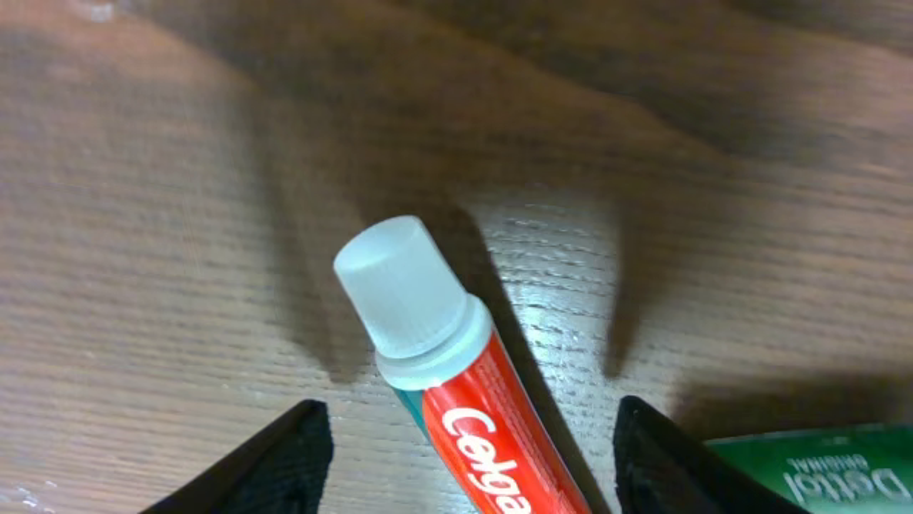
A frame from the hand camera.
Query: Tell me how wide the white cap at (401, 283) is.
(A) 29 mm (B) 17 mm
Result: (B) 17 mm
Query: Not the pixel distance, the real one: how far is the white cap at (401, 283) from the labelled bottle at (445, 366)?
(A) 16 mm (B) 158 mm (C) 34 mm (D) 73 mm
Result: (A) 16 mm
